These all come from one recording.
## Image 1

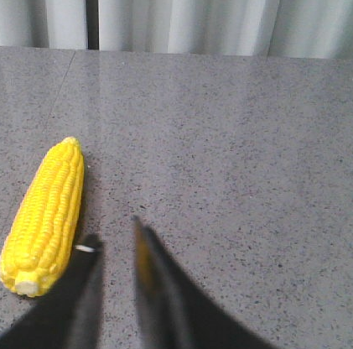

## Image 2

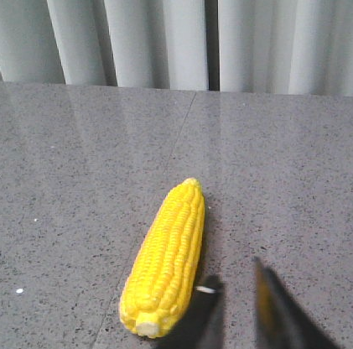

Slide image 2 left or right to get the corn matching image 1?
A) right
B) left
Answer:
B) left
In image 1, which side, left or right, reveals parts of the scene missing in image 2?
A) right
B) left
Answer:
A) right
